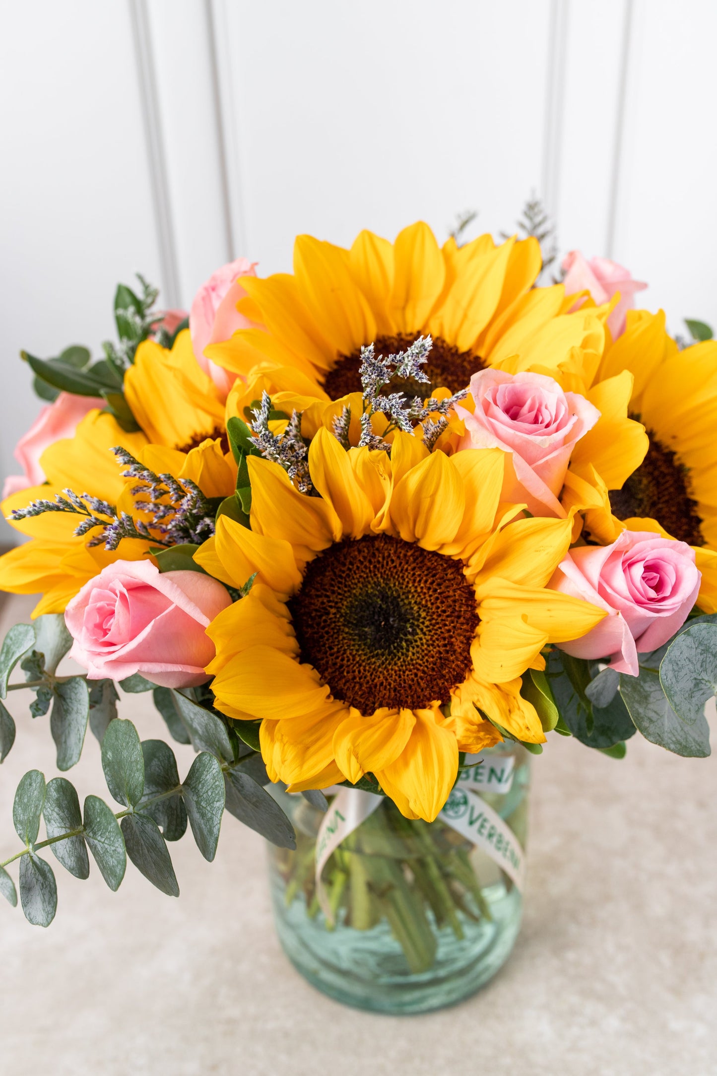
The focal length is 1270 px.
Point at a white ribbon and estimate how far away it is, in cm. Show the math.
Location: (451, 814)
Opposite edges: (316, 837), (494, 811)
Size in the image = √((494 - 316)² + (837 - 811)²) = 180 px
Physical size ≈ 8.1 cm
Distance = focal length · physical size / size in the image = 1270 · 8.1 / 180 = 57.1 cm
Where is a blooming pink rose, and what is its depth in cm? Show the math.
Location: (146, 623)
Opposite edges: (69, 625), (230, 604)
Size in the image = √((230 - 69)² + (625 - 604)²) = 162 px
Physical size ≈ 5.5 cm
Distance = focal length · physical size / size in the image = 1270 · 5.5 / 162 = 43.1 cm
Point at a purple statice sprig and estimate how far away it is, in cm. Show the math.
Location: (283, 444)
Opposite edges: (261, 394), (312, 492)
Size in the image = √((312 - 261)² + (492 - 394)²) = 110 px
Physical size ≈ 3.8 cm
Distance = focal length · physical size / size in the image = 1270 · 3.8 / 110 = 43.9 cm
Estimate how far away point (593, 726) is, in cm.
49.9
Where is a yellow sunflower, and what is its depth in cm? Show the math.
Location: (386, 615)
Opposite edges: (263, 757), (502, 453)
Size in the image = √((502 - 263)² + (757 - 453)²) = 387 px
Physical size ≈ 13.5 cm
Distance = focal length · physical size / size in the image = 1270 · 13.5 / 387 = 44.3 cm
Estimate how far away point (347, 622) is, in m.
0.47
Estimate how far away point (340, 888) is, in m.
0.60
